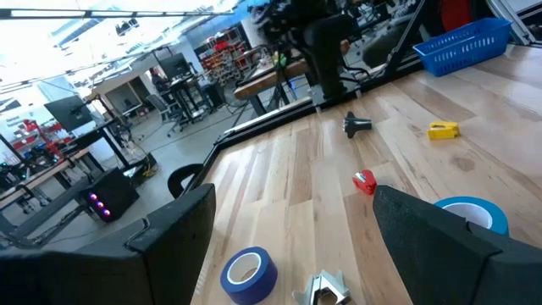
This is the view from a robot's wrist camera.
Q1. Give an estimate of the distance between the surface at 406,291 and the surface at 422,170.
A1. 0.174m

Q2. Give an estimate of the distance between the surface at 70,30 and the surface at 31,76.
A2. 1.009m

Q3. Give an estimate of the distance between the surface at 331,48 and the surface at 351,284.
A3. 0.312m

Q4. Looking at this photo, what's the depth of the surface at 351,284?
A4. 0.261m

